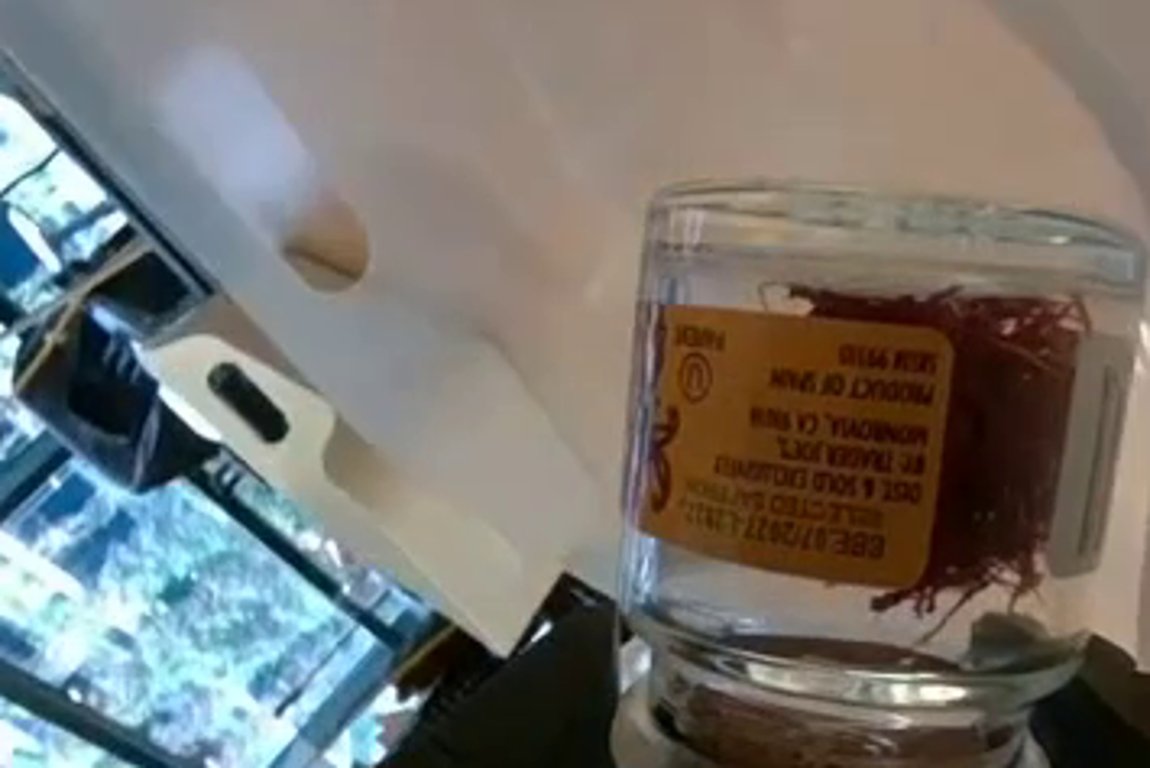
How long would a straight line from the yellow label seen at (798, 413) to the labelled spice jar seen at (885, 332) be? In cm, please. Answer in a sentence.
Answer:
The distance of the yellow label seen at (798, 413) from the labelled spice jar seen at (885, 332) is about 0.8 centimeters.
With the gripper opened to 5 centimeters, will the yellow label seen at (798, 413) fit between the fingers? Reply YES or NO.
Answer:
YES
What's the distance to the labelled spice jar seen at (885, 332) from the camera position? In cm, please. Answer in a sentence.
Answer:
The camera's distance to the labelled spice jar seen at (885, 332) comes out to 6.9 centimeters.
